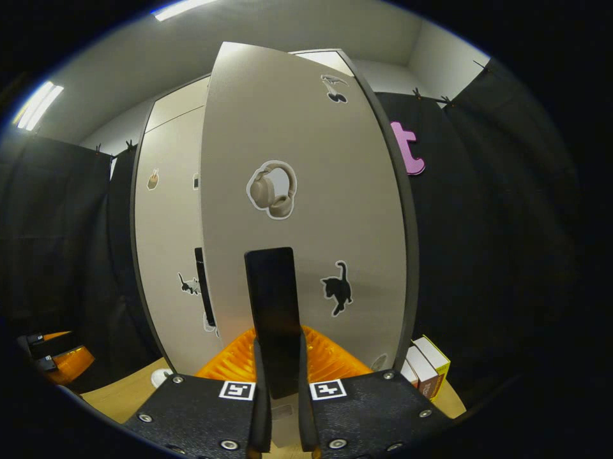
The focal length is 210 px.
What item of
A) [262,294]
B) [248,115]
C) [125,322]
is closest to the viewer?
[262,294]

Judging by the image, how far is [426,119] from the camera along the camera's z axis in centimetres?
57.5

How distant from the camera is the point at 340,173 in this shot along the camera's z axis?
0.510 feet

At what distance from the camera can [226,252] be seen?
12.7 centimetres

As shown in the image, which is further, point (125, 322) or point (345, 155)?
point (125, 322)

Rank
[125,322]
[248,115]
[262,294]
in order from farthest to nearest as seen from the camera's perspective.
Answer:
[125,322]
[248,115]
[262,294]

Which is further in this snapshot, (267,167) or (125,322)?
(125,322)

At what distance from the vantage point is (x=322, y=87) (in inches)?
6.28

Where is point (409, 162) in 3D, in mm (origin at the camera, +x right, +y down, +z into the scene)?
(339, -244, 569)

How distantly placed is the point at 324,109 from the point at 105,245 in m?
1.051

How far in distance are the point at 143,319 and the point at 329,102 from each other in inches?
37.45

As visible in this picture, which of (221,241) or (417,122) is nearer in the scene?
(221,241)

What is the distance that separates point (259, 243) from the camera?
13.6cm

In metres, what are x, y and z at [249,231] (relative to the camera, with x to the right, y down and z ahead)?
(-0.039, 0.001, 0.135)

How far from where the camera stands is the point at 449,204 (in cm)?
55.7

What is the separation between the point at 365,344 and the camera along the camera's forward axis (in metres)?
0.142

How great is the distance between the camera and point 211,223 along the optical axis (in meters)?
0.128

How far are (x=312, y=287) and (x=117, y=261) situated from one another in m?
0.941

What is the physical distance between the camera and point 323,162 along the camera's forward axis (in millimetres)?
154

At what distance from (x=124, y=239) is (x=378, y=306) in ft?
3.123

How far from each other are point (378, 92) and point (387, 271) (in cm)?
79.8

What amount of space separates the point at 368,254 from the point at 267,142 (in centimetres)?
12.7

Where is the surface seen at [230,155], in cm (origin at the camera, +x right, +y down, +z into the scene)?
(-5.6, -6.4, 13.8)
